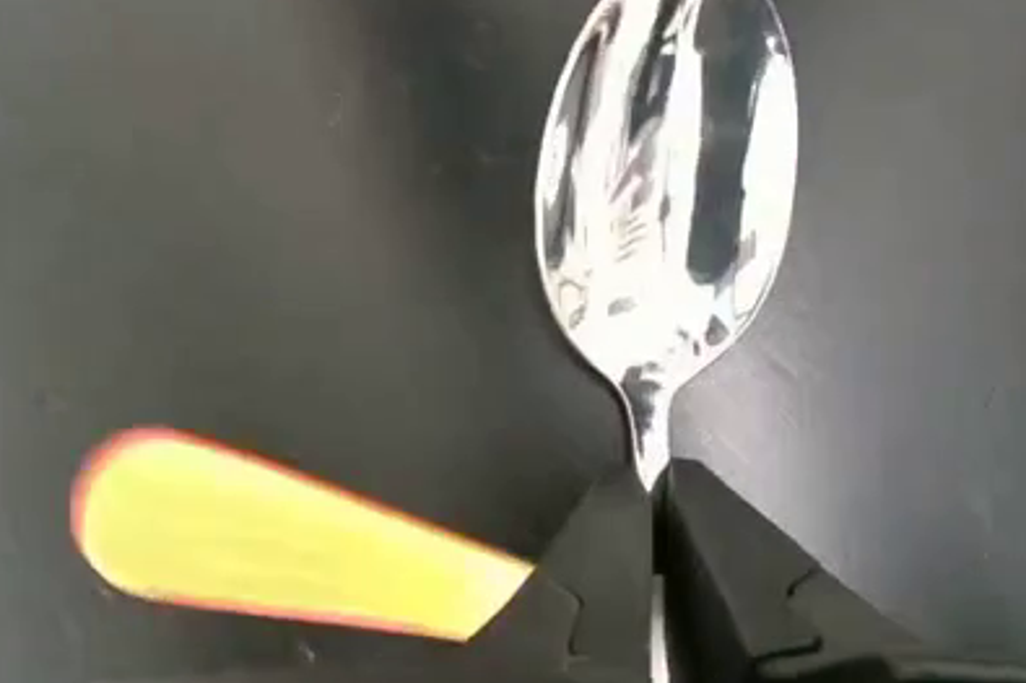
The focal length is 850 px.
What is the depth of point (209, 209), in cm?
10.8
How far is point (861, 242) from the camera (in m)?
0.110
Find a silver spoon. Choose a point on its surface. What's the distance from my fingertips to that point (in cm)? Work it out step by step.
Where the fingertips would meet: pixel (643, 502), depth ≈ 10.9 cm
Silver spoon: pixel (666, 170), depth ≈ 10.7 cm
Forward = object depth − fingertip depth = 10.7 − 10.9 = -0.2 cm
Right of the fingertips ≈ 0.3 cm
Down from the fingertips ≈ -4.2 cm
Distance = √(forward² + right² + down²) = √((-0.2)² + 0.3² + (-4.2)²) = 4.2 cm
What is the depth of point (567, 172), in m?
0.107
